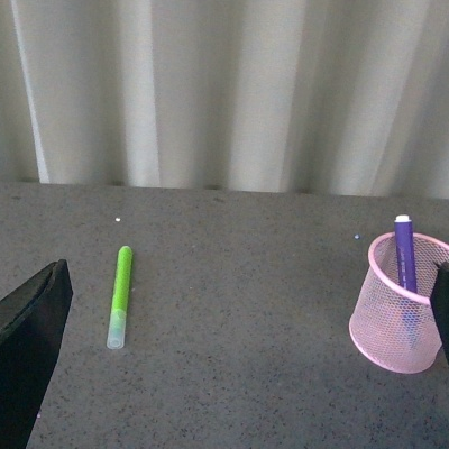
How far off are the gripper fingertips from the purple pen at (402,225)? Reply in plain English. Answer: My estimate: 34.3 centimetres.
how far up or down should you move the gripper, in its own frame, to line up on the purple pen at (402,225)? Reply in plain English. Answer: You'd move 16.1 centimetres down.
